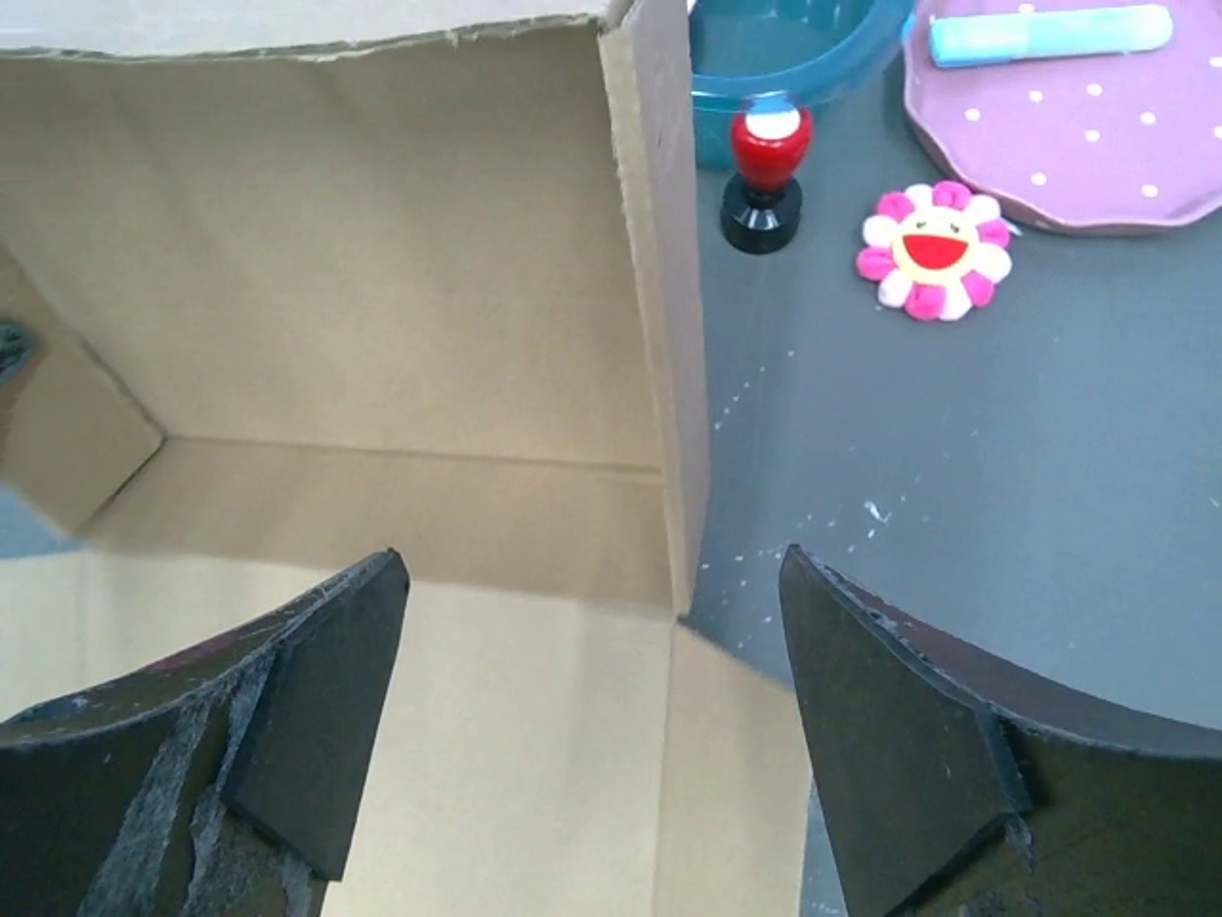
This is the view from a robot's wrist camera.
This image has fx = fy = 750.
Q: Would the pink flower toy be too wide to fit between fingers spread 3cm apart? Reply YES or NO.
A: YES.
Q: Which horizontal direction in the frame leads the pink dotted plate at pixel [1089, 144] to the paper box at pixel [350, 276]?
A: left
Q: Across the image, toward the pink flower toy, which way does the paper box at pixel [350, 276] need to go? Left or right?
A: right
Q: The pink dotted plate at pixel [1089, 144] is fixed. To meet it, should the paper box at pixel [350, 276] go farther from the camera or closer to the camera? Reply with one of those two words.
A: farther
